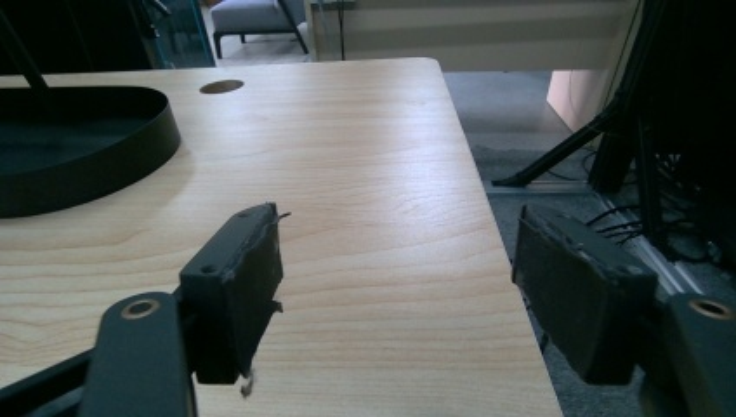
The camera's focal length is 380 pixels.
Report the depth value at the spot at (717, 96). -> 101.3 cm
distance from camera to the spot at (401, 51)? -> 136.2 cm
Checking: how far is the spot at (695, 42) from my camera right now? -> 95.6 cm
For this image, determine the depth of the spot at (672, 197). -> 117.3 cm
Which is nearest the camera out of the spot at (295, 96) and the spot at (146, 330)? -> the spot at (146, 330)
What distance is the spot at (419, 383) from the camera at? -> 13.4 cm
